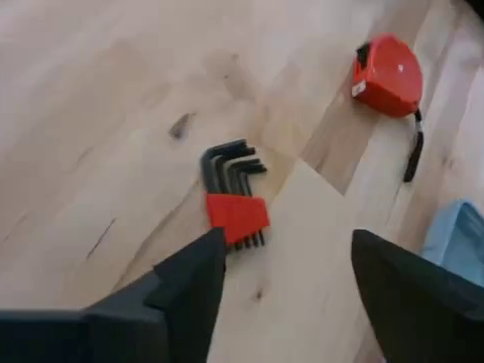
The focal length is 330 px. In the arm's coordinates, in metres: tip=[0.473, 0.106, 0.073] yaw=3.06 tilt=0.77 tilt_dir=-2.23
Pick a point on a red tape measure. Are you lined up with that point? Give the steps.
Red tape measure: at (388, 75)
Where the gripper would land if lowered straight down: (209, 254)
Offset right in the image ≈ 0.129 m
Offset up in the image ≈ 0.136 m
Image right, in the arm's axes = (cos(yaw), sin(yaw)) = (cos(3.06), sin(3.06)) = (-0.997, 0.082)
Image up, in the arm's axes = (-sin(yaw), cos(yaw)) = (-0.082, -0.997)
Move = offset right × image right + offset up × image up = 0.129 × (-0.997, 0.082) + 0.136 × (-0.082, -0.997) = (-0.140, -0.125) m
New position = tip + move = (0.473, 0.106) + (-0.140, -0.125) = (0.333, -0.019) m
Distance to move = √((-0.140)² + (-0.125)²) = 0.188 m
Lined up (within 0.02 m)? 0.188 ≥ 0.02, so no
